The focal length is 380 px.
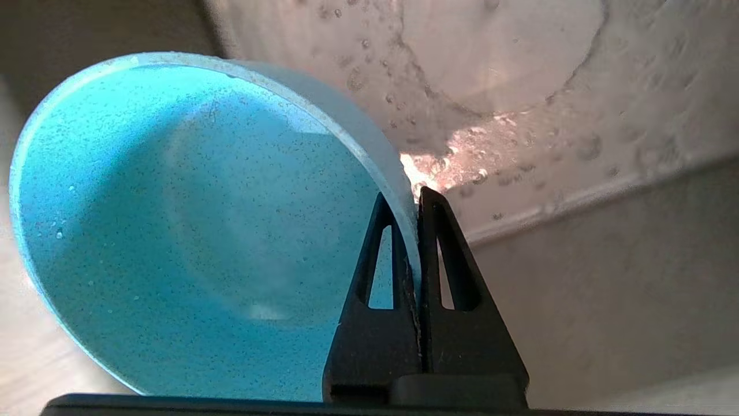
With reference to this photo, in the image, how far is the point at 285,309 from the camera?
0.622ft

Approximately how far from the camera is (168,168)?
0.579 ft

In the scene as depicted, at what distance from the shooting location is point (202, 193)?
0.184m

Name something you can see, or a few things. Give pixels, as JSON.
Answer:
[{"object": "small teal-blue bowl", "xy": [190, 231]}]

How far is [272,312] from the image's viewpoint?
0.189 metres

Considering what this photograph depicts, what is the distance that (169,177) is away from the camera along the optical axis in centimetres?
17.9
